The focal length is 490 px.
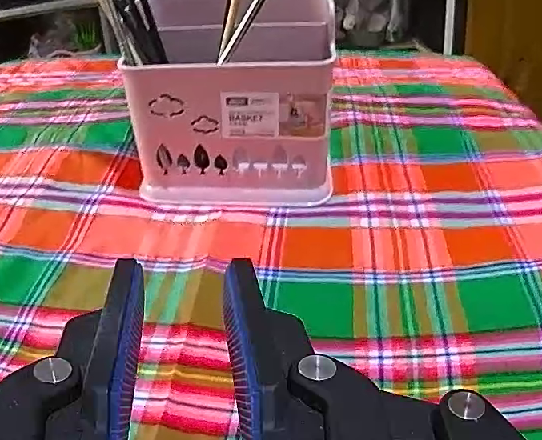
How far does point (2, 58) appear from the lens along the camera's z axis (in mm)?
1394

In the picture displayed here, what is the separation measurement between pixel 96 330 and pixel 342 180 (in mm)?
313

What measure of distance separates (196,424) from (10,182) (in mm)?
282

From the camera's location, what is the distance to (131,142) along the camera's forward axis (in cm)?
42.9

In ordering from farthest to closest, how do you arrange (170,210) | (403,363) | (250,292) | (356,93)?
(356,93), (170,210), (403,363), (250,292)

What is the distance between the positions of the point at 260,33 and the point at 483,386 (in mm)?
270

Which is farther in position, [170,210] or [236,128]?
[170,210]

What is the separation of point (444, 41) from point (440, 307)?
136.7cm

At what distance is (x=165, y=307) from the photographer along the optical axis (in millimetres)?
282

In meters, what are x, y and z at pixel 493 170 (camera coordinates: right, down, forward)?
(0.187, -0.035, 0.380)

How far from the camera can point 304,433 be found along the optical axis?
0.075 metres

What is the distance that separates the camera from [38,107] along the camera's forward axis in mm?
501

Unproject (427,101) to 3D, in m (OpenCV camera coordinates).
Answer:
(0.162, -0.114, 0.474)

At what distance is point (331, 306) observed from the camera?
0.926 feet

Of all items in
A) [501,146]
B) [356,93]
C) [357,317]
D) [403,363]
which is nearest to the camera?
[403,363]

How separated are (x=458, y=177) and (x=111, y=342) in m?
0.346

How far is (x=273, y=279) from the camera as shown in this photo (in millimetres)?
301

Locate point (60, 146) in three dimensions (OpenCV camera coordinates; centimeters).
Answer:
(-19.5, -6.7, 42.6)

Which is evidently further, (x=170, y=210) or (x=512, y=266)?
(x=170, y=210)

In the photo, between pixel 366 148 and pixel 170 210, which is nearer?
pixel 170 210

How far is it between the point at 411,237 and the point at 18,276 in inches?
10.39

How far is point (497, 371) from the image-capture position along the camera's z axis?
0.235 metres

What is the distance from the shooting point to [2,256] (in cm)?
31.0
